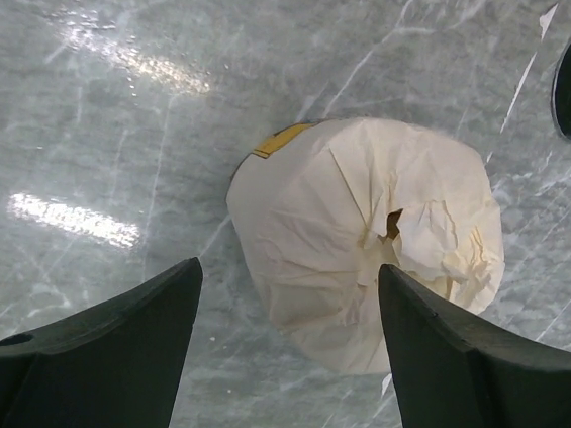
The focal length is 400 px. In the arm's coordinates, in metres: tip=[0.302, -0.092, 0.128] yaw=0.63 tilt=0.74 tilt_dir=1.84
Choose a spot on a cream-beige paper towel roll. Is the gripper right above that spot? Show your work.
Cream-beige paper towel roll: at (310, 205)
Spot straight below the gripper: (287, 269)
Offset right in the image ≈ 0.009 m
Offset up in the image ≈ 0.023 m
Image right, in the arm's axes = (cos(yaw), sin(yaw)) = (cos(0.63), sin(0.63)) = (0.808, 0.589)
Image up, in the arm's axes = (-sin(yaw), cos(yaw)) = (-0.589, 0.808)
Move = offset right × image right + offset up × image up = 0.009 × (0.808, 0.589) + 0.023 × (-0.589, 0.808) = (-0.006, 0.024) m
New position = tip + move = (0.302, -0.092) + (-0.006, 0.024) = (0.296, -0.068) m
Distance to move = √((-0.006)² + 0.024²) = 0.025 m
Lined up (within 0.02 m)? 0.025 ≥ 0.02, so no
